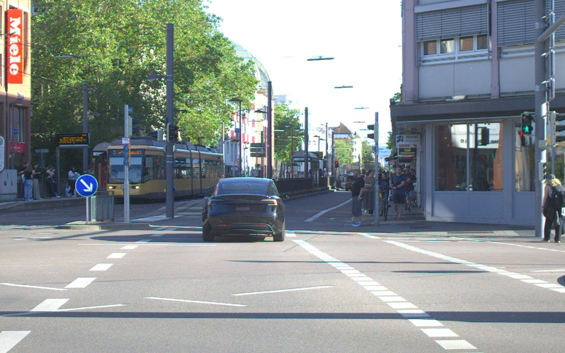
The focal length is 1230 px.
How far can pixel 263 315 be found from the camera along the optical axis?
12.5 m

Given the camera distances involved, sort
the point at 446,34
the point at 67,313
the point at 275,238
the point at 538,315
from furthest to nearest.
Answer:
the point at 446,34 → the point at 275,238 → the point at 67,313 → the point at 538,315

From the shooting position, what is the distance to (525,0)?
117 feet

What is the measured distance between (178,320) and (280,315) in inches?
41.7

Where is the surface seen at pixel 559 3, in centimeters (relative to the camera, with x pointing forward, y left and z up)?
(3503, -788, 488)

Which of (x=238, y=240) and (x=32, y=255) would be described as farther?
(x=238, y=240)

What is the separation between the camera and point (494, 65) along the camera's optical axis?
121ft

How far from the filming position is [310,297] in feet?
47.8

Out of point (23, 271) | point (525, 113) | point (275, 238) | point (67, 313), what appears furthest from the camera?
point (525, 113)

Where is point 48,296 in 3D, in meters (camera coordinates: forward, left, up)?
(14.89, 2.85, -1.45)

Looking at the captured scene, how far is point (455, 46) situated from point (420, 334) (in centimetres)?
3263

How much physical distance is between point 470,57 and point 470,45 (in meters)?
0.37

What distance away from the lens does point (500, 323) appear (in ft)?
38.4

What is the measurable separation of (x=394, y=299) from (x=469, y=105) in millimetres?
23908

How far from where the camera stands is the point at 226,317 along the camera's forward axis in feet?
40.8

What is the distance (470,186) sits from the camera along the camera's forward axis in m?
46.5

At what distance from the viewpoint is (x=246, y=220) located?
26186 millimetres

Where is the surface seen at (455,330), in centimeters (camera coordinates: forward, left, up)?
(1120, -157, -139)

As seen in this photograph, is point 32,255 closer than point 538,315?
No

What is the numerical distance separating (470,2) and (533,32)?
9.20 feet

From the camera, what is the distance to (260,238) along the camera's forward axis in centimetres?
2628

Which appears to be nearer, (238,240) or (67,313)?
(67,313)

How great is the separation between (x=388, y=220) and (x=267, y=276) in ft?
66.6
